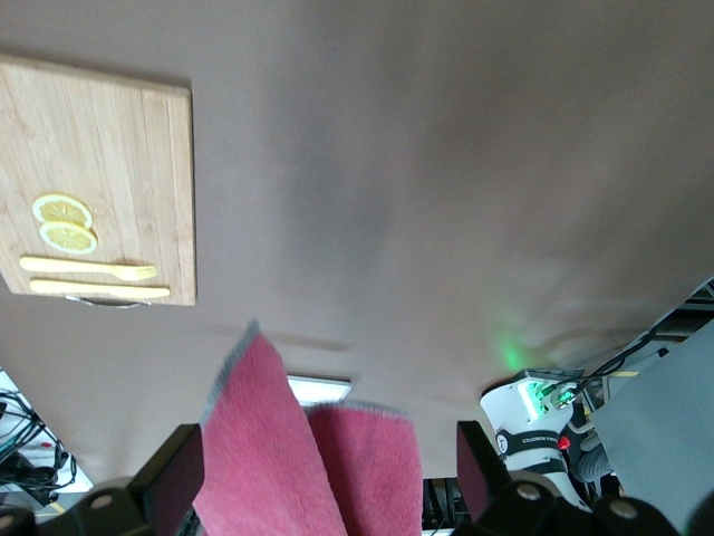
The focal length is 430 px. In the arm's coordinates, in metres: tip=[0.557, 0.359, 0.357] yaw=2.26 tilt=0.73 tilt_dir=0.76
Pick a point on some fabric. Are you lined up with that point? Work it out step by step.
Fabric: pixel (365, 440)
Where the gripper would land if lowered vertically: (317, 47)
Error right in the picture ≈ 0.014 m
Error up in the picture ≈ -0.055 m
Picture right, in the arm's axes = (cos(yaw), sin(yaw)) = (cos(2.26), sin(2.26)) = (-0.636, 0.772)
Picture up, in the arm's axes = (-sin(yaw), cos(yaw)) = (-0.772, -0.636)
Move = error right × picture right + error up × picture up = 0.014 × (-0.636, 0.772) + (-0.055) × (-0.772, -0.636) = (0.034, 0.046) m
New position = tip + move = (0.557, 0.359) + (0.034, 0.046) = (0.591, 0.405) m
Length of the move = √(0.034² + 0.046²) = 0.057 m
Lined up (within 0.02 m)? 0.057 ≥ 0.02, so no
